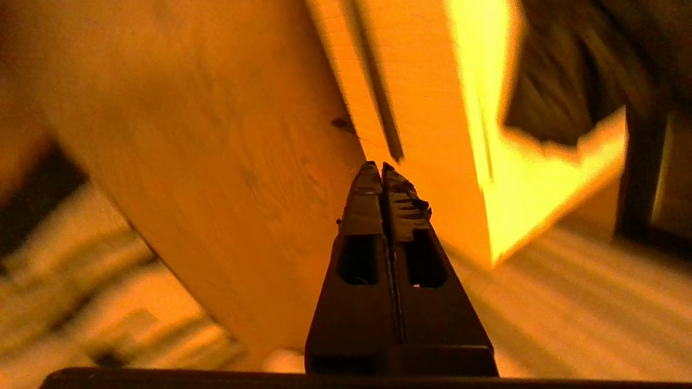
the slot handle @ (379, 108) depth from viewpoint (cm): 50.2
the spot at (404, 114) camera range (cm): 45.6
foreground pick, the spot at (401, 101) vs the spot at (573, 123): spot at (573, 123)
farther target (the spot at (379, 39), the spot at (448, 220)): spot at (448, 220)
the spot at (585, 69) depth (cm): 32.3
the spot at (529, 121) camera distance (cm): 36.3
